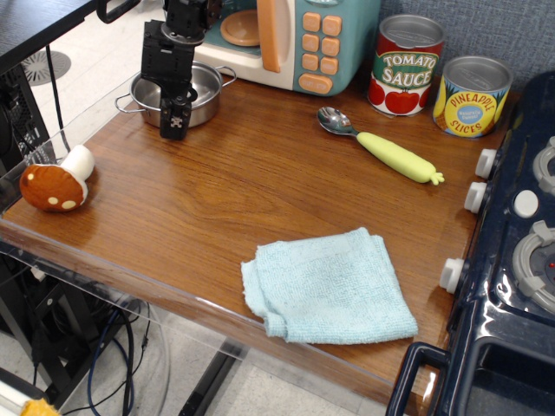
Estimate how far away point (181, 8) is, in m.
0.462
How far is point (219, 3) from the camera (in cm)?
48.7
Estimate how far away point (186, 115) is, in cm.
51.6
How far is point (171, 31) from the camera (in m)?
0.481
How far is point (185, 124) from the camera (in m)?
0.524
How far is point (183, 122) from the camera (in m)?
0.522
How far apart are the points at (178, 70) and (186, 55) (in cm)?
1.9
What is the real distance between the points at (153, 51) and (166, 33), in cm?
2.1
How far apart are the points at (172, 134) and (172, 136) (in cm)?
0.2
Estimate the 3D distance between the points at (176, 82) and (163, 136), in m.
0.059
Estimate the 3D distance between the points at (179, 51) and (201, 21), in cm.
3.5
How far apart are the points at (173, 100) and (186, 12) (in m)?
0.079
